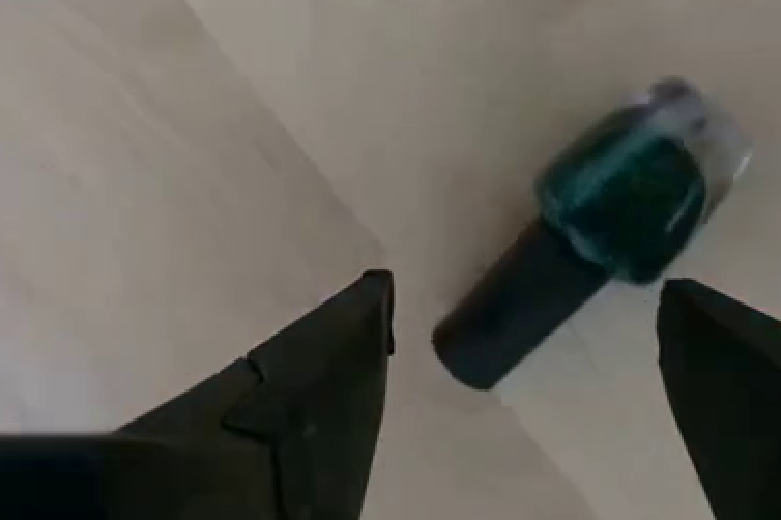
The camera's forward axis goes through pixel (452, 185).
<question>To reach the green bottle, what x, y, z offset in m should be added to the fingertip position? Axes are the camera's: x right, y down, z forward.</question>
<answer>(0.018, -0.019, -0.003)</answer>
